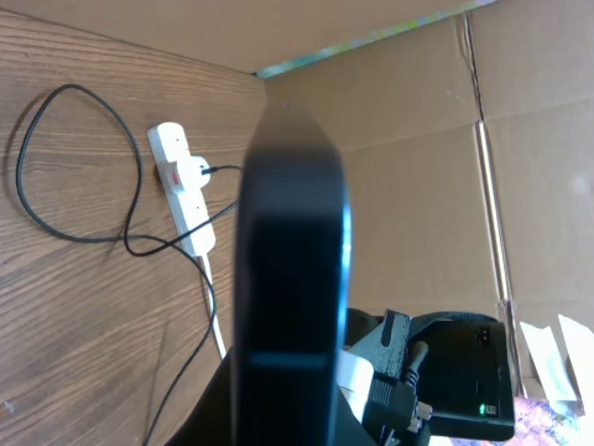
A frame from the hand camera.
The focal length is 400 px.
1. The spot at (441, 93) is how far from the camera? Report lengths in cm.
85.6 centimeters
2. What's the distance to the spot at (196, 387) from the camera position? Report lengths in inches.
23.6 inches
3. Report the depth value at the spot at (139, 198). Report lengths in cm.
54.7 centimeters
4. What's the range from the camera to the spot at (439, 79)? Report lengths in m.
0.852 meters
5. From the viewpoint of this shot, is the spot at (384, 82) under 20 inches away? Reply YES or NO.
NO
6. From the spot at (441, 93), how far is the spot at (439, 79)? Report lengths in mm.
28 millimeters
